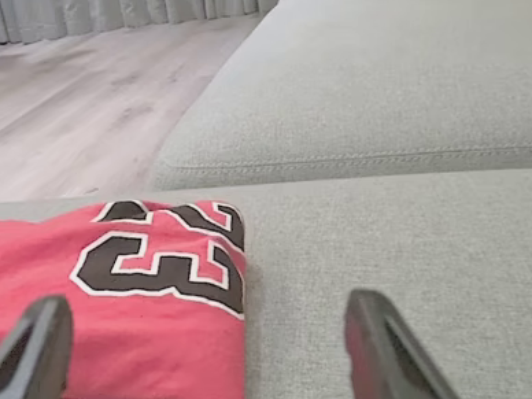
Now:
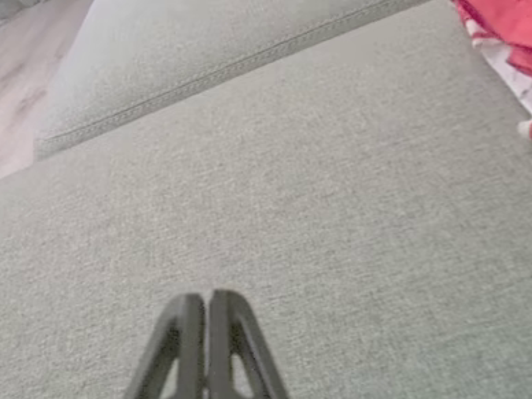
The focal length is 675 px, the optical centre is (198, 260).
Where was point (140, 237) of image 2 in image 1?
[286, 311]
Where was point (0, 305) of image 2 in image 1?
hidden
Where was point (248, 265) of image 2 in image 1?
hidden
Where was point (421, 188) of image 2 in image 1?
out of view
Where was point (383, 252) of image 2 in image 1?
out of view
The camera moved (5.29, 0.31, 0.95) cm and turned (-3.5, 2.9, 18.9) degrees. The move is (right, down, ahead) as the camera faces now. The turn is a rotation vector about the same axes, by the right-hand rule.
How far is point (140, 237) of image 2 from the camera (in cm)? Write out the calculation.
Same point in image 1: (286, 311)
Lens distortion: small
With the camera's turn undone = (286, 311) rotated by (3.5, -2.9, -18.9) degrees = (257, 245)
Disparity in x = 257 − 140 = 117 px
Pixels from centre = 257 − 198 = 59 px
Depth = (focal length × move right − pixels from centre × move ahead) / disparity = (675 × 5.29 − 59 × 0.95) / 117 = (3570.75 − 56.05) / 117 = 3514.7 / 117 = 30.0 cm
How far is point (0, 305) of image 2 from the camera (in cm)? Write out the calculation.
Same point in image 1: hidden, so can't triangulate
Depth ≈ 30.6 cm
